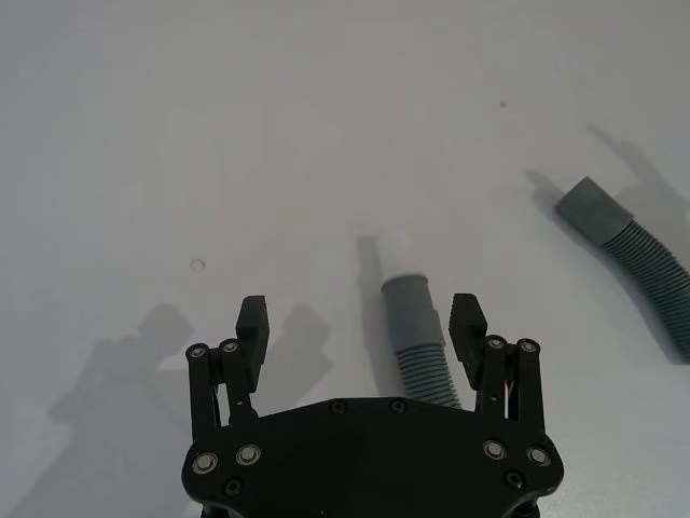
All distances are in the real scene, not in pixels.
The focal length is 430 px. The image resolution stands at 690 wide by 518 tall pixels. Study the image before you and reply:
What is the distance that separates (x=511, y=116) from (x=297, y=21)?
7.42 inches

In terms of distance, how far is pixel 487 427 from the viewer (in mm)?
109

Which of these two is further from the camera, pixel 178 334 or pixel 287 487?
pixel 178 334

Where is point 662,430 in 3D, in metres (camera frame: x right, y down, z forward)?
(0.191, 0.101, 0.252)

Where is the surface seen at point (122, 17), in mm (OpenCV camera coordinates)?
(-157, -171, 297)

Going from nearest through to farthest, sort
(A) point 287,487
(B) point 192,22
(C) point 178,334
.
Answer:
(A) point 287,487
(C) point 178,334
(B) point 192,22

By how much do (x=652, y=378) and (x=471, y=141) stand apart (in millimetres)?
201

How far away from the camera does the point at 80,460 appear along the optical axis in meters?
0.19

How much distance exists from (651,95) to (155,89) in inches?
17.10

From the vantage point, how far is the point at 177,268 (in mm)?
241

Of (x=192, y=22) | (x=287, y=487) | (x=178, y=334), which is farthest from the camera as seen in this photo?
(x=192, y=22)

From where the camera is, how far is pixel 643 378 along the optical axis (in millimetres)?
265

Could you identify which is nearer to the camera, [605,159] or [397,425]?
[397,425]

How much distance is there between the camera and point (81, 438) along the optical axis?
196mm

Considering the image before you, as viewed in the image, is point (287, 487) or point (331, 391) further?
point (331, 391)

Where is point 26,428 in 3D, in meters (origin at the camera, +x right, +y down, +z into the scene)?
(-0.146, 0.077, 0.193)

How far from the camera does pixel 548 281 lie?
284 mm

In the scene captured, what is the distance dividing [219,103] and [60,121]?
3.82 inches

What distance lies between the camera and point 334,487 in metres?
0.09

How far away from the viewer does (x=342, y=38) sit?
339 mm

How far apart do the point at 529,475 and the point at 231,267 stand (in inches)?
7.51

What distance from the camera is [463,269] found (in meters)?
0.28

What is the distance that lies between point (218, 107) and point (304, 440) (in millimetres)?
253
